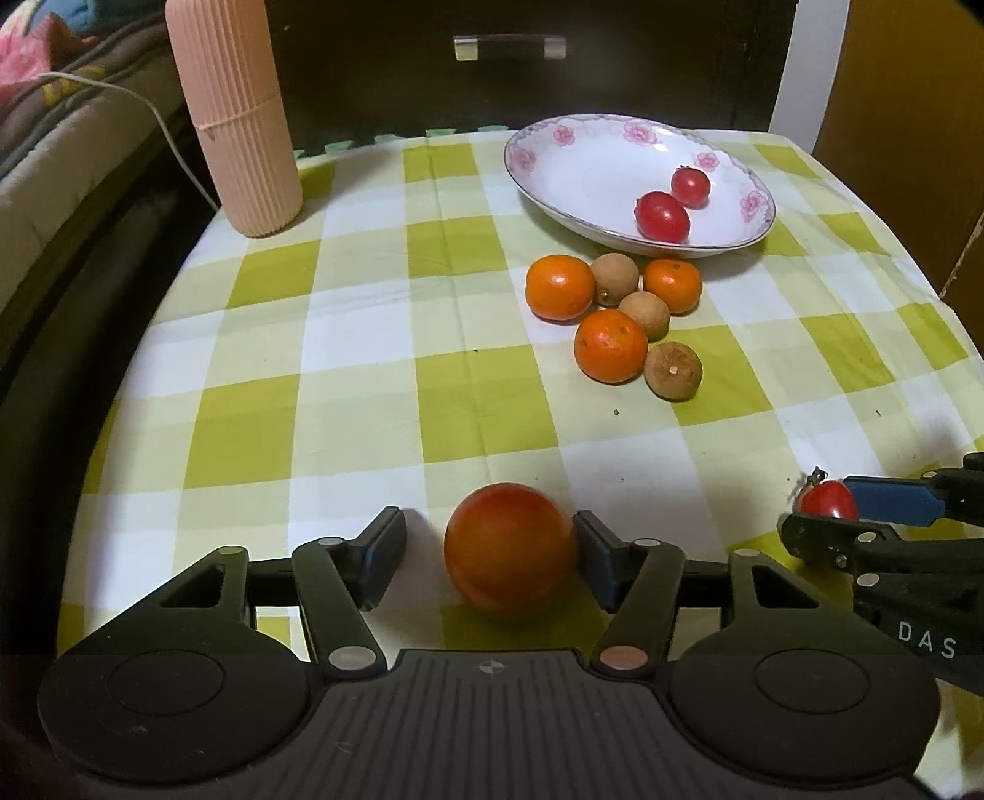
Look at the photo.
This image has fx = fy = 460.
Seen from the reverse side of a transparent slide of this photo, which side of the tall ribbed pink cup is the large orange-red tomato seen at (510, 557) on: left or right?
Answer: Left.
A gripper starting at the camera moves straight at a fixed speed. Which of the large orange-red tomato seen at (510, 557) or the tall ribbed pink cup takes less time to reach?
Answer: The large orange-red tomato.
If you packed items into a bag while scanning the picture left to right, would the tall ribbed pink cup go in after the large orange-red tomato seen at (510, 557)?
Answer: No.
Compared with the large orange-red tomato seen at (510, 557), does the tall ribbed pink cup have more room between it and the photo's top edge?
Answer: No.
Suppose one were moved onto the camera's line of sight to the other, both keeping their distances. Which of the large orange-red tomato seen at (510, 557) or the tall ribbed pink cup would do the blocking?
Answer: The large orange-red tomato.
